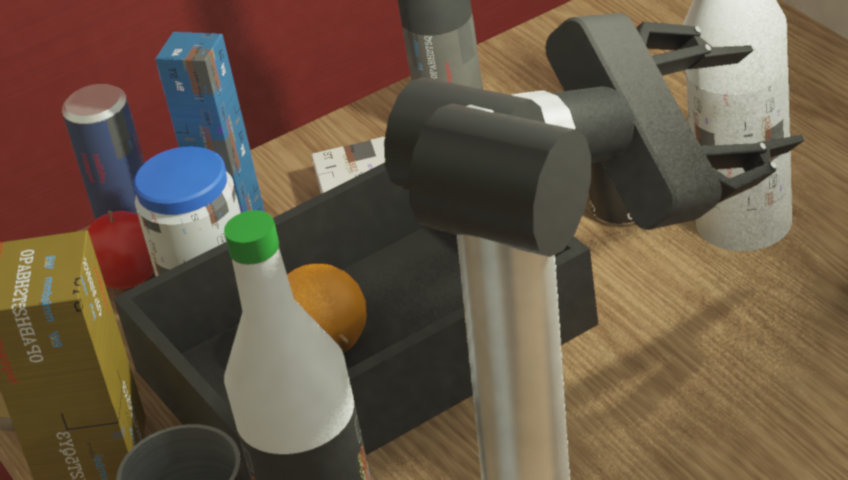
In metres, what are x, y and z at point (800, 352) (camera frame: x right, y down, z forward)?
(0.276, 0.083, 1.457)

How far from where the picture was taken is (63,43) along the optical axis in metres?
1.883

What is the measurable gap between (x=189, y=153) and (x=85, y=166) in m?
0.115

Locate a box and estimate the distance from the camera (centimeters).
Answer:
(208, 107), 155.0 centimeters

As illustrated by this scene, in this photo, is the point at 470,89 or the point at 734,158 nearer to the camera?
the point at 470,89

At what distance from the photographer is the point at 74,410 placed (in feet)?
4.567

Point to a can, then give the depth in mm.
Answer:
(104, 146), 1605 mm

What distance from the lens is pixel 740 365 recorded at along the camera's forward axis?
1455mm

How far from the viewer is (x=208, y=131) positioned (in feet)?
5.137

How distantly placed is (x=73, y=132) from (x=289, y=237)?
0.665ft

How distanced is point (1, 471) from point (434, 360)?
2.689ft

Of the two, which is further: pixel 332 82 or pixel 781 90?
pixel 332 82

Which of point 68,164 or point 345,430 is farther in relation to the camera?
point 68,164

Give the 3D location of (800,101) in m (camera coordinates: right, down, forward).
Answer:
(0.322, -0.118, 1.699)

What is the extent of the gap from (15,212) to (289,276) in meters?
0.548

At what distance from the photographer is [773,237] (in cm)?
155.3

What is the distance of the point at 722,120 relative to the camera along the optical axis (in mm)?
1481

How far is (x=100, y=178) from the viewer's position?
1625 mm

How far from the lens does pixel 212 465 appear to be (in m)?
1.355
